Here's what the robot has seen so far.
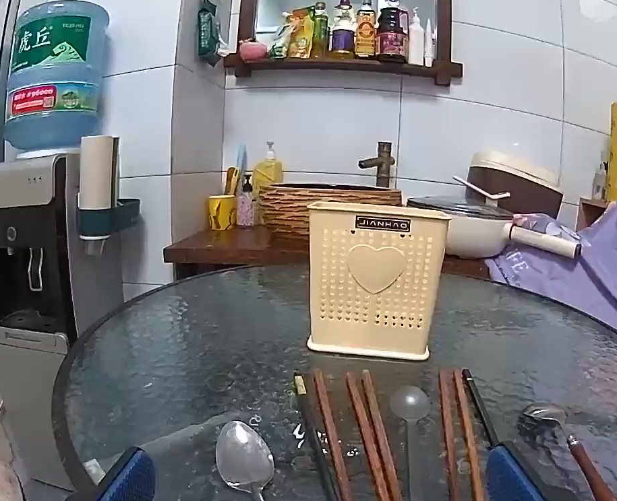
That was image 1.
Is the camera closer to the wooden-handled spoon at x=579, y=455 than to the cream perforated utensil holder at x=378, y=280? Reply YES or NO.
YES

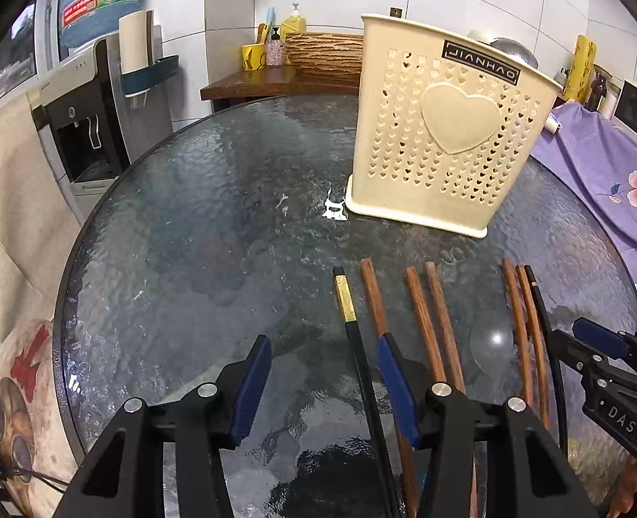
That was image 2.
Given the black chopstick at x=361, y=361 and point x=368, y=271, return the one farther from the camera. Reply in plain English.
Point x=368, y=271, by depth.

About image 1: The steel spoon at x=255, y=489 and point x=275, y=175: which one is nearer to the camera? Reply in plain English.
Closer: the steel spoon at x=255, y=489

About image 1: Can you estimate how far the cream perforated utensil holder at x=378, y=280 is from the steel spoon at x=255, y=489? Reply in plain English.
Looks like 24.5 cm.

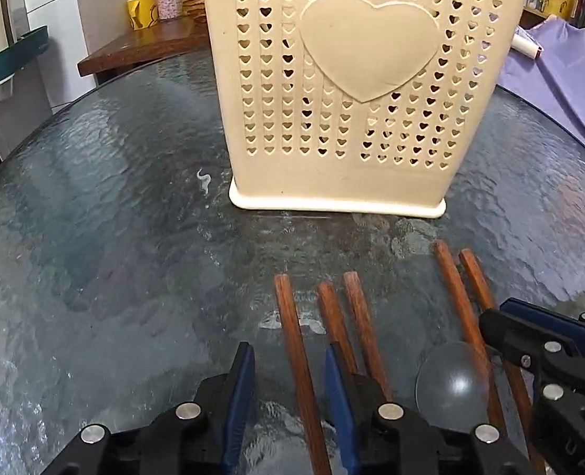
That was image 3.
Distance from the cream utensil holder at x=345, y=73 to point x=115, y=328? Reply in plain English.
Around 15.6 cm, point to point.

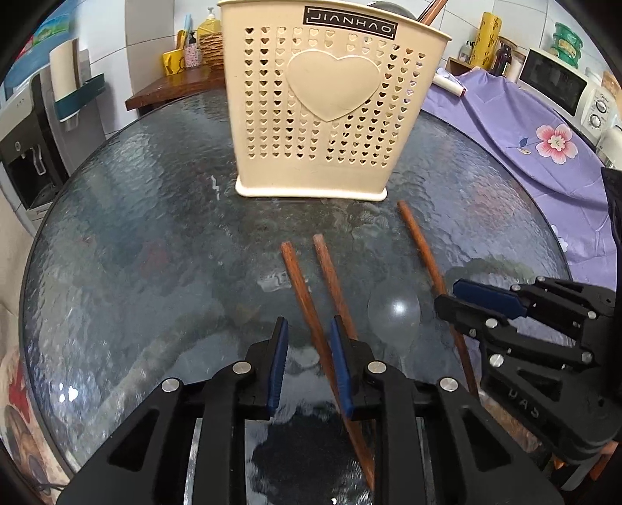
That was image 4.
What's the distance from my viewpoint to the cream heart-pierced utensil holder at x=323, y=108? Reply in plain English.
Its depth is about 13.0 cm.

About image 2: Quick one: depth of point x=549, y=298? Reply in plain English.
Estimated at 16.7 cm.

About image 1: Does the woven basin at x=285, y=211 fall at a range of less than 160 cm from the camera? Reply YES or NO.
YES

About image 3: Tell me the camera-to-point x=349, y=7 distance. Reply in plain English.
It's 10.1 cm away.

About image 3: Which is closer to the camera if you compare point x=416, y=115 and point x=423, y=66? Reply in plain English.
Looks like point x=423, y=66.

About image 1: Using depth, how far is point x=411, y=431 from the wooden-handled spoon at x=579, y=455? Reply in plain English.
That's roughly 13.8 cm.

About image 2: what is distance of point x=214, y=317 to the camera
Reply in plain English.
About 15.1 cm.

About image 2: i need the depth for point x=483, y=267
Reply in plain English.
I'd say 18.7 cm.

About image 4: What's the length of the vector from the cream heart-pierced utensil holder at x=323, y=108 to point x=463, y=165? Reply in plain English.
roughly 28.8 cm

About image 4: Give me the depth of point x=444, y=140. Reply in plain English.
34.6 cm.

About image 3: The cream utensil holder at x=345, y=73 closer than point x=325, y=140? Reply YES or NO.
YES

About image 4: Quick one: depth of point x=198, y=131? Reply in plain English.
Looks like 26.2 cm.

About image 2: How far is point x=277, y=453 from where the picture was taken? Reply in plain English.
Depth: 10.2 cm.

